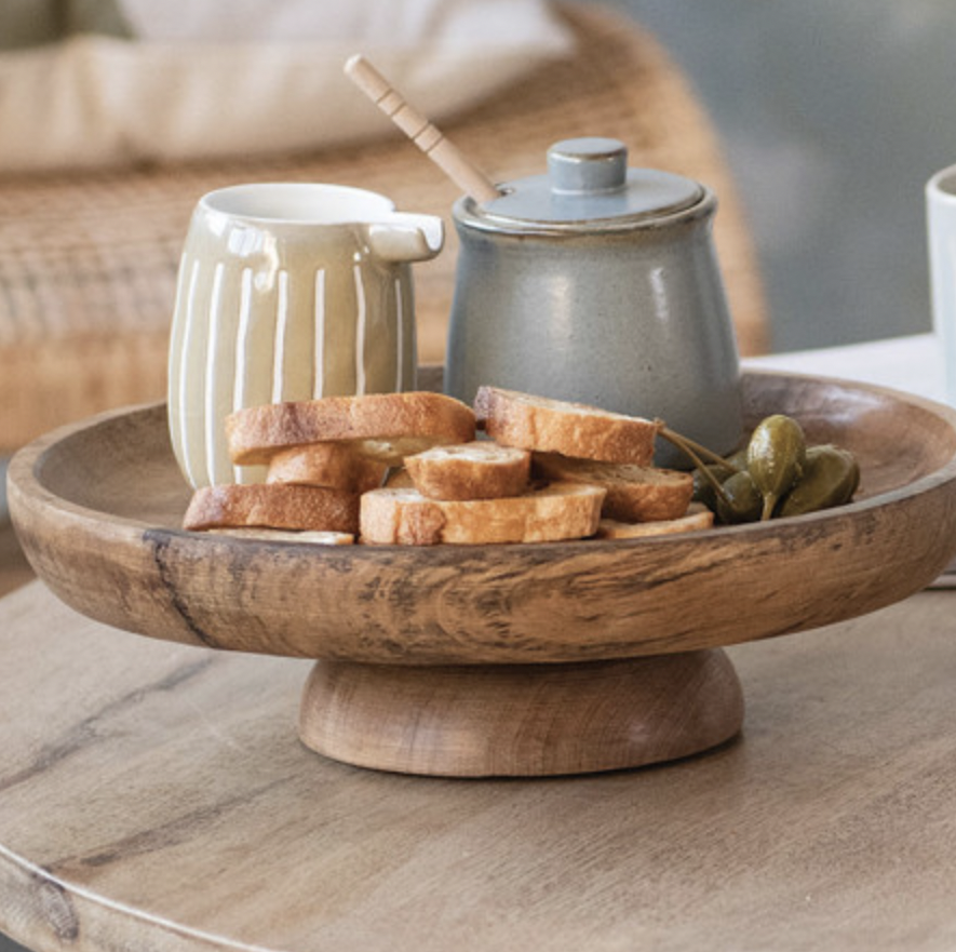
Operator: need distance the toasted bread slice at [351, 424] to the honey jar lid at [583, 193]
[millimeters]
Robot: 133
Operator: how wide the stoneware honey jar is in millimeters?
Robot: 112
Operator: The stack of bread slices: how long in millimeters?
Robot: 150
